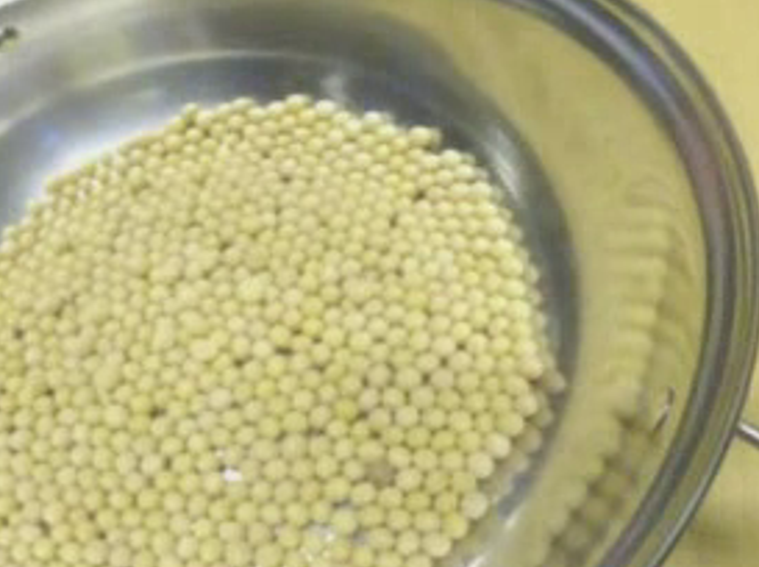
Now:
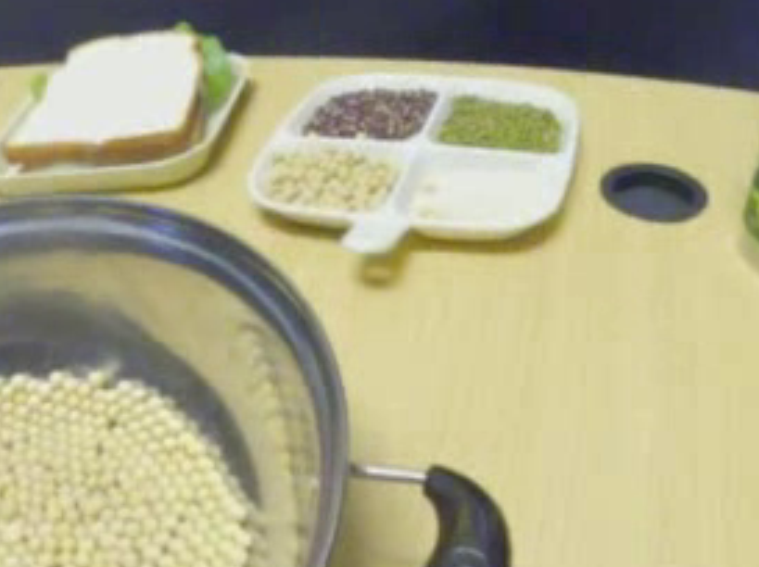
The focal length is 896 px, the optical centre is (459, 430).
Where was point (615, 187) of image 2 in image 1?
out of view
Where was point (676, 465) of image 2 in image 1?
out of view
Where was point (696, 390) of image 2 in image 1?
out of view
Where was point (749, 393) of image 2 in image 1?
out of view
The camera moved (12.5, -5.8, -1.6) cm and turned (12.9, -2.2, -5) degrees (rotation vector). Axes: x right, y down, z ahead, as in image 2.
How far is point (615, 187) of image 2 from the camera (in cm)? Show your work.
Match in image 1: out of view, so can't triangulate
Estimated depth ≈ 45.0 cm
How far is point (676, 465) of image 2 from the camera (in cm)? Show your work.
Match in image 1: out of view, so can't triangulate
Estimated depth ≈ 32.4 cm
